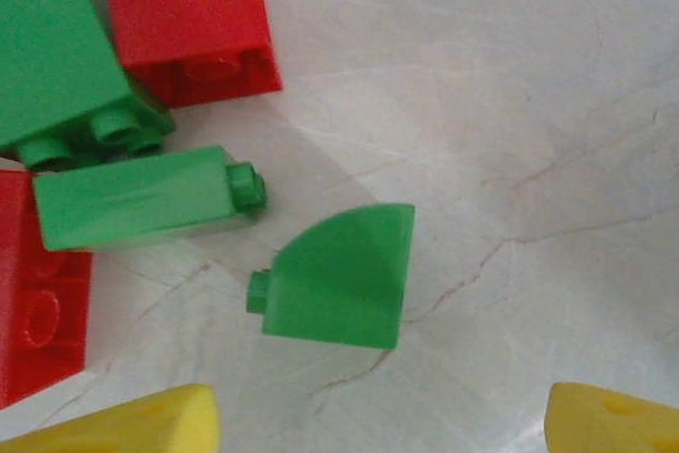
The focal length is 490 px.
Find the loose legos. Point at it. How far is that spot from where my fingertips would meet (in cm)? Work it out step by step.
Where the fingertips would meet: at (381, 410), depth ≈ 9.3 cm
Loose legos: at (137, 194), depth ≈ 9.9 cm
Ahead = object depth - fingertip depth = 9.9 - 9.3 = 0.6 cm
Right of the fingertips ≈ -5.0 cm
Down from the fingertips ≈ -4.2 cm
Straight-line distance = √(ahead² + right² + down²) = √(0.6² + (-5.0)² + (-4.2)²) = 6.6 cm
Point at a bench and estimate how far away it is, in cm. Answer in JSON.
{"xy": [584, 113], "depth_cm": 14.3}
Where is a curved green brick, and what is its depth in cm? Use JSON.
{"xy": [334, 277], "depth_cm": 10.7}
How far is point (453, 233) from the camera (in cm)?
13.7
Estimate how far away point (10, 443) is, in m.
0.07
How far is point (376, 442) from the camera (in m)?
0.13
